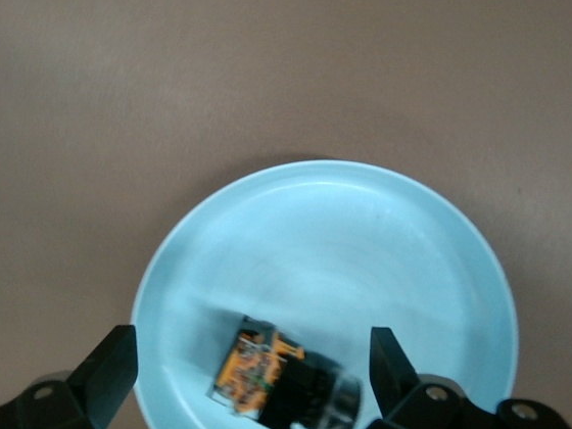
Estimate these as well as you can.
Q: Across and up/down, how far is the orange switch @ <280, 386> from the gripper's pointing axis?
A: Right by 1.1 centimeters, down by 2.5 centimeters
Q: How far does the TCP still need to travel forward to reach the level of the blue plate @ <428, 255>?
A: 3.7 centimeters
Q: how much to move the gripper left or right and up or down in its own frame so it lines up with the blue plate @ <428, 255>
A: Right by 8.6 centimeters, up by 3.0 centimeters
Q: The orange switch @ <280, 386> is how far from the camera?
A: 18.0 centimeters
